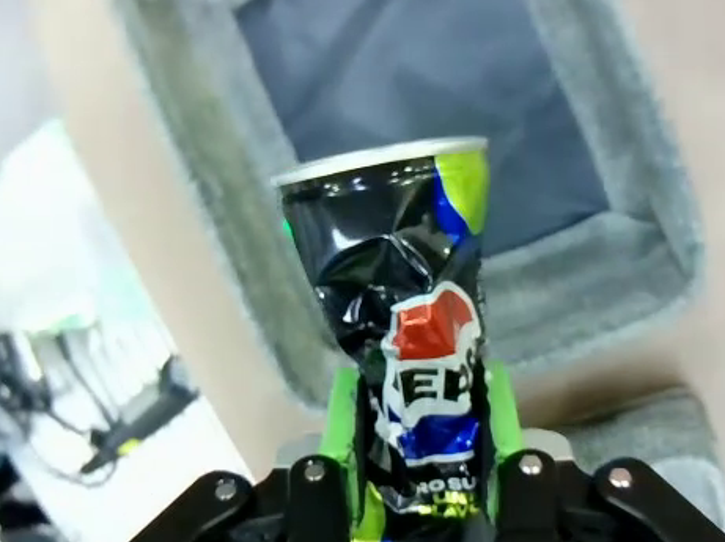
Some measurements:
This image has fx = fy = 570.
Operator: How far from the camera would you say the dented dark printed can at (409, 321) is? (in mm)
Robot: Its depth is about 114 millimetres.
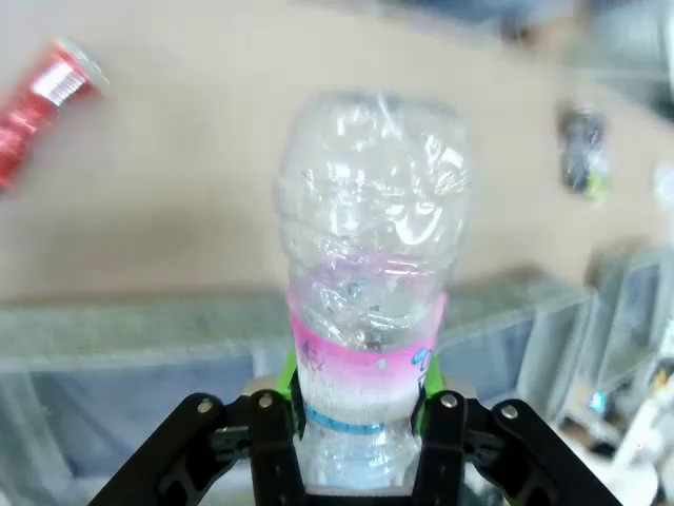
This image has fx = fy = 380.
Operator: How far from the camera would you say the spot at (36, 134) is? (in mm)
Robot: Its depth is about 203 millimetres.
